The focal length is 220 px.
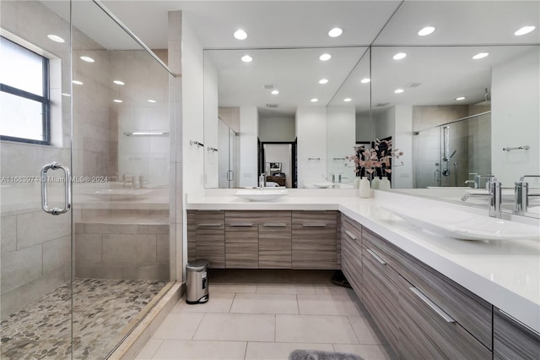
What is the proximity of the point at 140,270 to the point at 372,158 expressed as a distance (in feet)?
8.51

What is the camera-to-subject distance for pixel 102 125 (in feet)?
6.75

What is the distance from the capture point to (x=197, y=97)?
8.07 ft

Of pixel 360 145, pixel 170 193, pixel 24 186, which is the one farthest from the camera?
pixel 360 145

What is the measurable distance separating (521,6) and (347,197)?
1924mm

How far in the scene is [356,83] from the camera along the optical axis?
266 cm

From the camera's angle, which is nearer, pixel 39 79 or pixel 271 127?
pixel 39 79

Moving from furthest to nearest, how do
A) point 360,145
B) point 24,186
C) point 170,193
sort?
point 360,145
point 170,193
point 24,186

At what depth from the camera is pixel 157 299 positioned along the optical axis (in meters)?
1.83

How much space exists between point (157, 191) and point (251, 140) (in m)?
1.17

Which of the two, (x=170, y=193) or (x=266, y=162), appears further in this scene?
(x=266, y=162)

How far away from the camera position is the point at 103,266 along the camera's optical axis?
1.98 metres

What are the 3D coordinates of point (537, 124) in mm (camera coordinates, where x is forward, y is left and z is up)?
(973, -1160, 239)

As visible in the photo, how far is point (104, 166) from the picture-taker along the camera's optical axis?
203 centimetres

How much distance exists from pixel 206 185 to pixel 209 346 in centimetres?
165

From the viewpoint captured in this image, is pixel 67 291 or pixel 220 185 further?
pixel 220 185

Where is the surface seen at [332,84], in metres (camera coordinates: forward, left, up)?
(2.77, -0.76, 1.17)

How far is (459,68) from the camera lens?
1400 millimetres

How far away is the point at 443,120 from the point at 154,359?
2398mm

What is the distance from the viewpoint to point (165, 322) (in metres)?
1.71

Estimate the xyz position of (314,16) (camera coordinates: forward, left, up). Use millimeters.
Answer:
(2109, -416, 1532)

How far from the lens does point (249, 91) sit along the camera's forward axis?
2740mm

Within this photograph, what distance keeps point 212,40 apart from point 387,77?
1.88 meters
